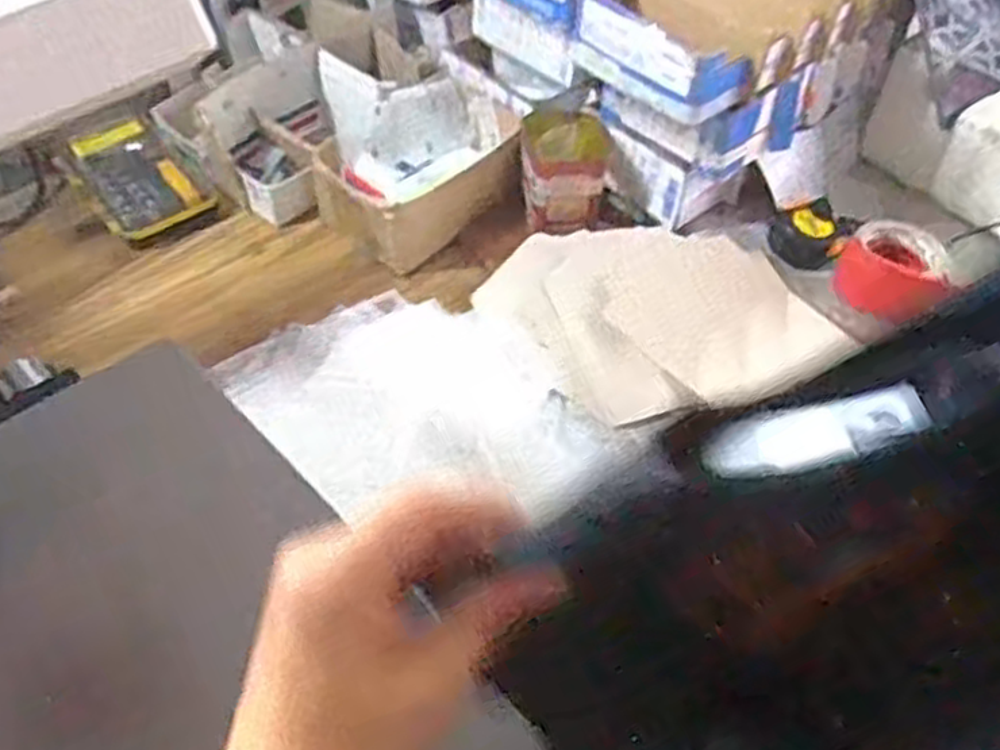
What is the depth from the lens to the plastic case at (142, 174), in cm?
102.9
